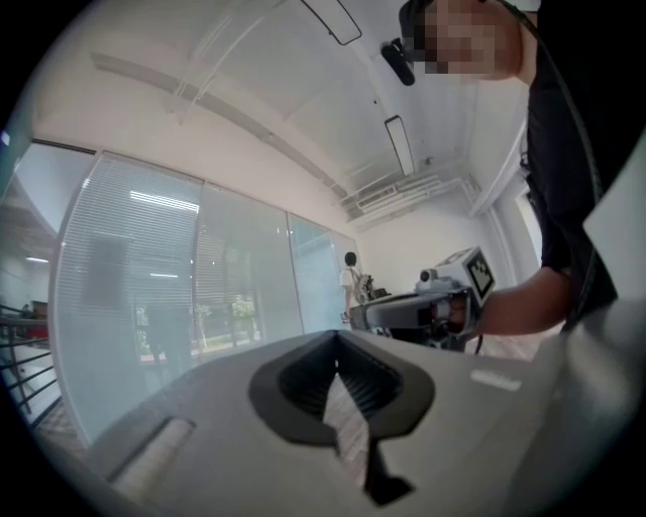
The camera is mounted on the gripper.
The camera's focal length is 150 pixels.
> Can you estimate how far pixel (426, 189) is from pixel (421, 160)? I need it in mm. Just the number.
590
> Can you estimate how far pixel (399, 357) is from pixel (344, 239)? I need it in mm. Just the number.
2969
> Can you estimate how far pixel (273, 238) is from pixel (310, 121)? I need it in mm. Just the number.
1652
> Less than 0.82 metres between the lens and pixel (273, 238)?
nope
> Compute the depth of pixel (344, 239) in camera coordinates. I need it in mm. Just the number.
2992
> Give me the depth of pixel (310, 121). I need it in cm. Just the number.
165.5
